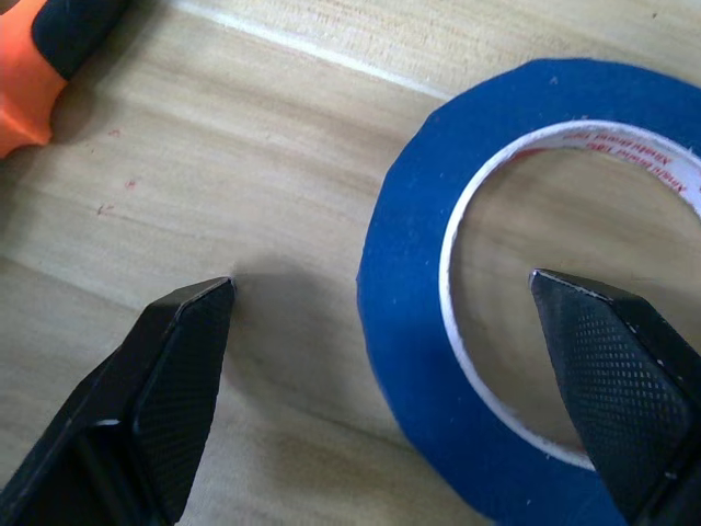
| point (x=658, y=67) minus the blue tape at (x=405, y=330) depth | 21 mm |
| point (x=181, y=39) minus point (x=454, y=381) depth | 22 mm |
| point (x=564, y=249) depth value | 107 mm |
